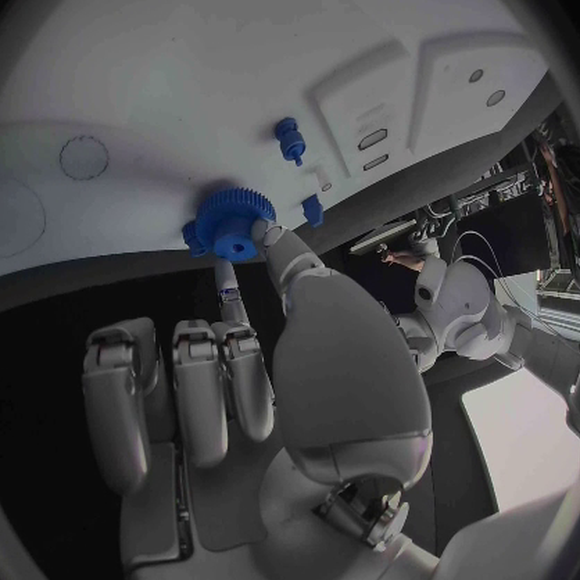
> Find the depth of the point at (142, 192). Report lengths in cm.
7.9 cm
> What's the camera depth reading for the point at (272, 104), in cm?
7.3 cm
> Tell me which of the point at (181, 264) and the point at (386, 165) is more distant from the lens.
the point at (181, 264)
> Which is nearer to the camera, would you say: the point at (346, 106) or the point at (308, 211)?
the point at (346, 106)
